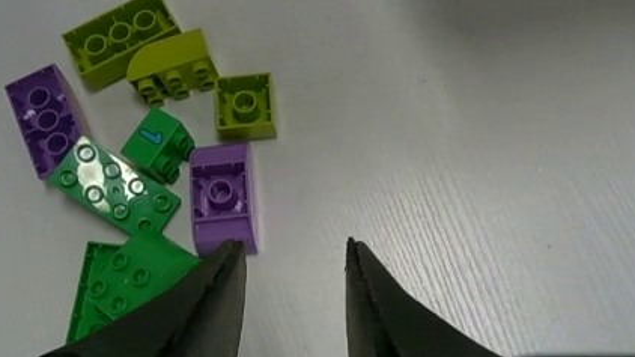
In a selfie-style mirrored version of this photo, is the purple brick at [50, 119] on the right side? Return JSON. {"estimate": "yes"}
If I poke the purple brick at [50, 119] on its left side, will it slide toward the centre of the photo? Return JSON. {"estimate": "yes"}
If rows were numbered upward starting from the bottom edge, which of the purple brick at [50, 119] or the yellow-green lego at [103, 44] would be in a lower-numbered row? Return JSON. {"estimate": "the purple brick"}
